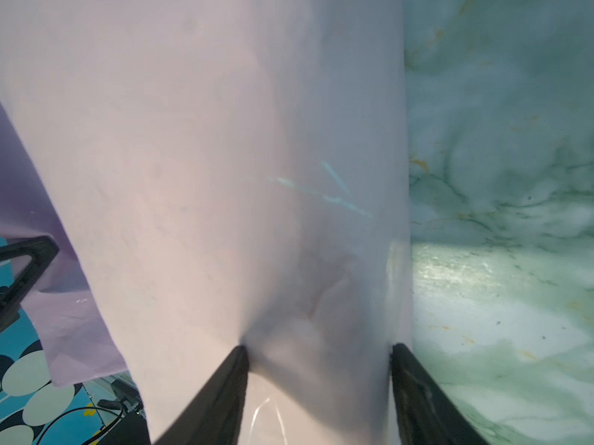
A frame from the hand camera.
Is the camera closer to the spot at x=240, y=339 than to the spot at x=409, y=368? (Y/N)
N.

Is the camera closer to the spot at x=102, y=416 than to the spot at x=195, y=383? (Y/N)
N.

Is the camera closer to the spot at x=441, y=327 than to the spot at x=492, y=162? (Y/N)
N.

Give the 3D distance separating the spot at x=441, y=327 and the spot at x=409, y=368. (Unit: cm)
7.1

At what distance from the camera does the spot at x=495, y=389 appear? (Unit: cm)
12.6

